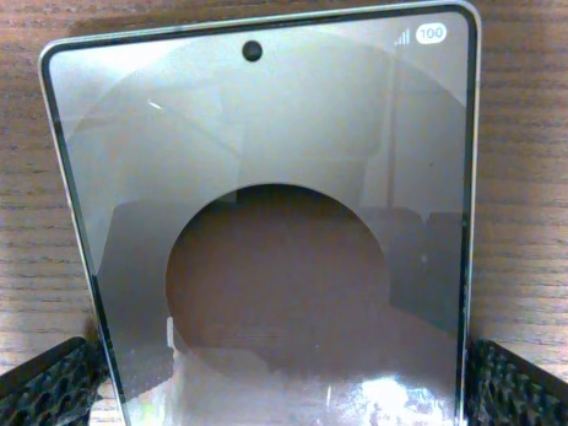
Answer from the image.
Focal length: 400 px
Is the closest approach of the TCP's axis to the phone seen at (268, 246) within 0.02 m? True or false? False.
